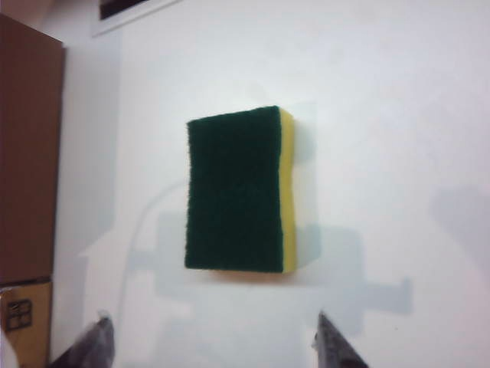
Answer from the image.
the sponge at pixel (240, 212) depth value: 0.226 m
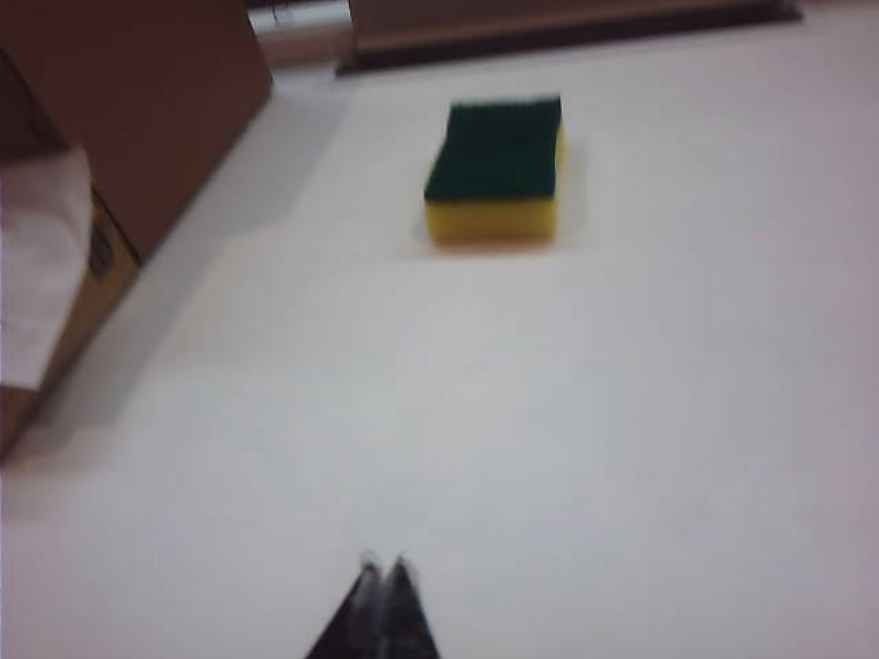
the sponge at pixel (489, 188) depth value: 0.327 m
